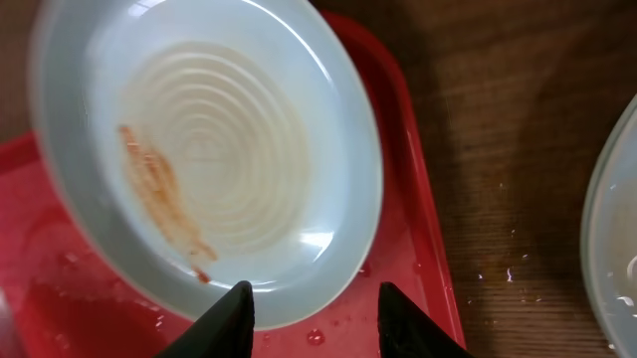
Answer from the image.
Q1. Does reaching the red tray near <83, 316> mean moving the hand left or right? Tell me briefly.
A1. The red tray near <83, 316> lies to the gripper's left.

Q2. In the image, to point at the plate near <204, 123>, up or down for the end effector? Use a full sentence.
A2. From the wrist cam's viewpoint, getting the tool on the plate near <204, 123> means going up.

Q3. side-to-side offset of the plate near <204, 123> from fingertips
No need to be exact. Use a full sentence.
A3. Laterally, the plate near <204, 123> lies away from the gripper tips by 6 cm left.

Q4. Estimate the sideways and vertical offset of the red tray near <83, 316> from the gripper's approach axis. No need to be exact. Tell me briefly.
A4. Move the gripper 18 cm left and 13 cm down.

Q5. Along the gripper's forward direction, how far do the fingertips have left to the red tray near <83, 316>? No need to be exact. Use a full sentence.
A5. Depth-wise, along the approach, the red tray near <83, 316> lies in front of the fingers by 11 cm.

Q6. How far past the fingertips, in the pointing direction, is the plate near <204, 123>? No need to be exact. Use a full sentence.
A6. The plate near <204, 123> lies ahead of the gripper tips, along the gripper axis, by 9 cm.

